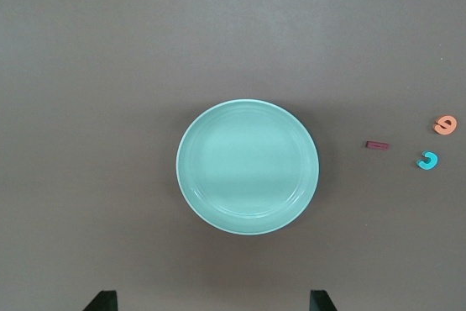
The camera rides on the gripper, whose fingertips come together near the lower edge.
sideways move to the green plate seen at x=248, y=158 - Right: 0.028 m
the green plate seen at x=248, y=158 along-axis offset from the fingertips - 0.307 m
